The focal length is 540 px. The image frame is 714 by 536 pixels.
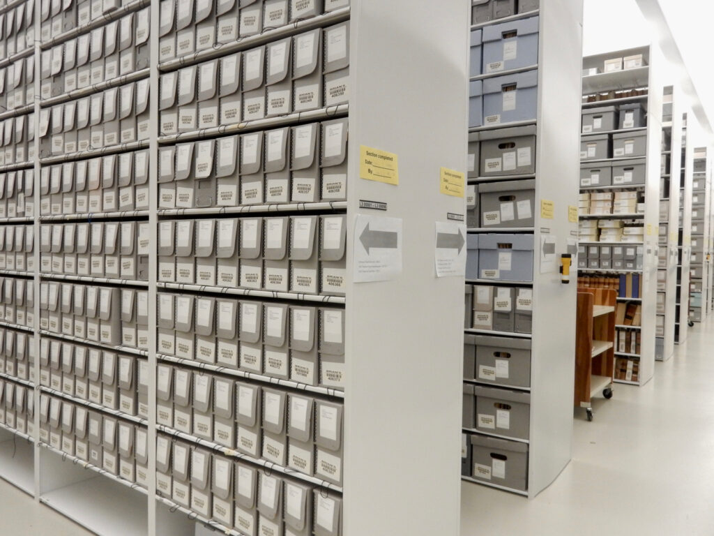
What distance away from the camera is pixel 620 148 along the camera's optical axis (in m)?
5.16

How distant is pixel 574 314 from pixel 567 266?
1.54ft

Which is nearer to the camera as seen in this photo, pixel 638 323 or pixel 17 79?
pixel 17 79

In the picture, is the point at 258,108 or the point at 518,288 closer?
the point at 258,108

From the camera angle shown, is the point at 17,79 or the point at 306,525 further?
the point at 17,79

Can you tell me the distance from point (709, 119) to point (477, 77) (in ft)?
37.0

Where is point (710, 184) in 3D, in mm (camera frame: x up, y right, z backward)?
(1500, 6358, -9664)

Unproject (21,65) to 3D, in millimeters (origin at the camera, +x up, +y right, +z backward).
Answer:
(1108, -1833, -2938)

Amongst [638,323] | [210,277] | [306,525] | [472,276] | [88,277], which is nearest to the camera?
[306,525]

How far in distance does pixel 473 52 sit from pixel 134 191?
78.5 inches

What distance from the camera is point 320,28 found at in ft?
5.70

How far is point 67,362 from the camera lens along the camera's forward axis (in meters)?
2.66

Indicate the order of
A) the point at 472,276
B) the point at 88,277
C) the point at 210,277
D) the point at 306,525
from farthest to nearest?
the point at 472,276, the point at 88,277, the point at 210,277, the point at 306,525

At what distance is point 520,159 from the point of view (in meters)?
2.83

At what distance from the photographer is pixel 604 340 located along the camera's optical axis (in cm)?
466

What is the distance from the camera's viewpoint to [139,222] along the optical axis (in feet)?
7.67

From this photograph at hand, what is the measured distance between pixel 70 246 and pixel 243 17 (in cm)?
145

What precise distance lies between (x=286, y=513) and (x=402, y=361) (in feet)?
2.10

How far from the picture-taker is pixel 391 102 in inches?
66.7

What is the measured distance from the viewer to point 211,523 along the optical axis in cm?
204

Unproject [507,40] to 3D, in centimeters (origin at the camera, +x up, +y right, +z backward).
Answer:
(122, 81, -289)

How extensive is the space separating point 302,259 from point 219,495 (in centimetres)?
99

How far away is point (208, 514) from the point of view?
2.06 metres
